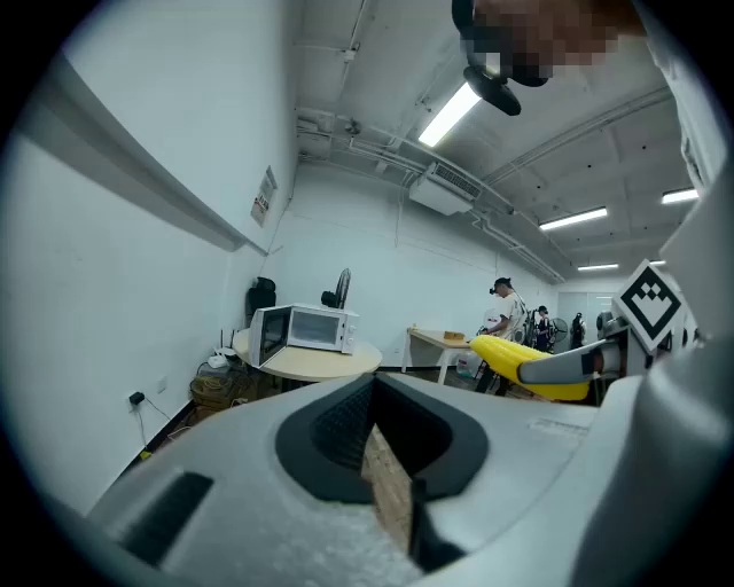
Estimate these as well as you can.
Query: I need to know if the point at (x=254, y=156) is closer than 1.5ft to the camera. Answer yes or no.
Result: No.
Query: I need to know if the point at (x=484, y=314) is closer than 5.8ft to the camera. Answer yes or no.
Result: No.
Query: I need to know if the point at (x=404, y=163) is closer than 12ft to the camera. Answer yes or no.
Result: Yes.
